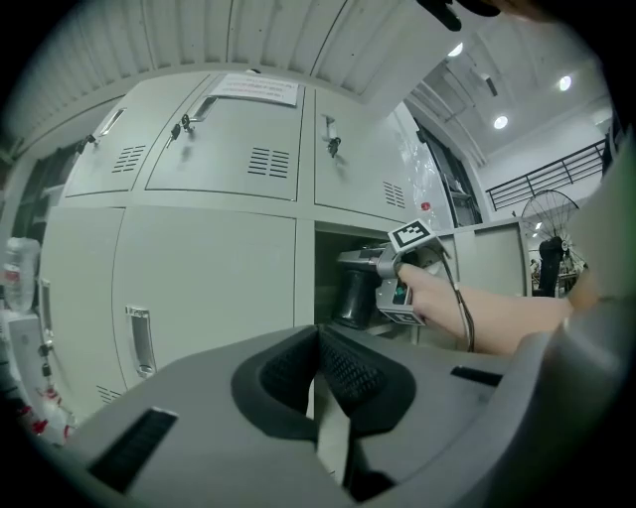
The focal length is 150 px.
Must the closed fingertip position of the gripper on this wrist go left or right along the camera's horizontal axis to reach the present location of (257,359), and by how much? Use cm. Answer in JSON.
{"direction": "left", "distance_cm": 3.6}

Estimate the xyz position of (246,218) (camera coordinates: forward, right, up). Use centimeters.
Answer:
(20.8, -10.6, 5.1)

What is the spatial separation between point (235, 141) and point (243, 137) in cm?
2.0

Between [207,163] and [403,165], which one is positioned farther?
[403,165]

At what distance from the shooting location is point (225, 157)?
0.209 m

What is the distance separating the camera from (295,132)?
26.7 cm

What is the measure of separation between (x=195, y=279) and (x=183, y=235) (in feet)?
0.215

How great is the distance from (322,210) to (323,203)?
0.046 feet

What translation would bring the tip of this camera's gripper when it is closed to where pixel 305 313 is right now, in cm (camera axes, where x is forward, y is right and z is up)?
(10.7, -2.7, -3.7)

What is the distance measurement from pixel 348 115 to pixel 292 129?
216 mm

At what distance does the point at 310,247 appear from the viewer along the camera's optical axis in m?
0.236

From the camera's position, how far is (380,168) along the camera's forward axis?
1.115ft

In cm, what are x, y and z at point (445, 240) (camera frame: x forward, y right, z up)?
(27.7, 28.6, 2.8)

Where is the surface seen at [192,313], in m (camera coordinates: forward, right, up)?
(0.161, -0.170, -0.081)

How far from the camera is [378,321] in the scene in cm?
33.4

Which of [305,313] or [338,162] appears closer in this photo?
[305,313]

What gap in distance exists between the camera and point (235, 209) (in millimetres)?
204

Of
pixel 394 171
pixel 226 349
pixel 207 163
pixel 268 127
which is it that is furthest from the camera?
pixel 394 171

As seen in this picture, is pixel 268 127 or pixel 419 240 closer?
pixel 419 240

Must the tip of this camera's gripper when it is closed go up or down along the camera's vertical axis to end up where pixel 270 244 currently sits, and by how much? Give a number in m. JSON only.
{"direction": "up", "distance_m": 0.066}

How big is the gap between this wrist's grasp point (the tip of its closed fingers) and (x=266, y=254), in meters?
0.140

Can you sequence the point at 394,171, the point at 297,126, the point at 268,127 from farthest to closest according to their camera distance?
the point at 394,171
the point at 297,126
the point at 268,127

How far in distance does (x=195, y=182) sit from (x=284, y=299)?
0.765 ft

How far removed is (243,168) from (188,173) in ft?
0.312

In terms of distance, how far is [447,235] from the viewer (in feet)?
0.895

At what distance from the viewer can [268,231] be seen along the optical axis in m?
0.217

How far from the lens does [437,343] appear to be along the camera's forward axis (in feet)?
0.861
